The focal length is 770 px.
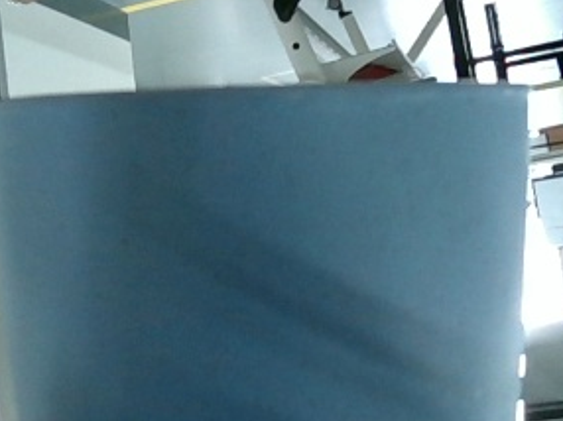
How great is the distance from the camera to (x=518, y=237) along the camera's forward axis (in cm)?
13.4

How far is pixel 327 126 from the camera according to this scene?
108 mm

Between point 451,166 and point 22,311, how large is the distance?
7.5 centimetres

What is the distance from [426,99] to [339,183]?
0.058ft

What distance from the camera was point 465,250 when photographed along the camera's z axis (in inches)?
4.87

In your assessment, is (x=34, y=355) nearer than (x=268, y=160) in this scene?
No

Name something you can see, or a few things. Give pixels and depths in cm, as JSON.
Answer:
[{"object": "cup", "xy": [258, 355], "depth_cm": 11.7}]

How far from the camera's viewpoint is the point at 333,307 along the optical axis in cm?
11.6

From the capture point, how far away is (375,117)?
109 mm

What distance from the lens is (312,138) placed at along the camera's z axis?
108mm

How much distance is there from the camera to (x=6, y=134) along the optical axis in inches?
5.03

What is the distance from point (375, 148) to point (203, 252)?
0.029m

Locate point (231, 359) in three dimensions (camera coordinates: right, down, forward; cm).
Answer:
(-0.7, 2.2, 11.8)

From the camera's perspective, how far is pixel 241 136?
0.351 ft

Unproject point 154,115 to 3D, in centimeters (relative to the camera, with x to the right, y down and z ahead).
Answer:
(-1.8, -1.4, 10.9)
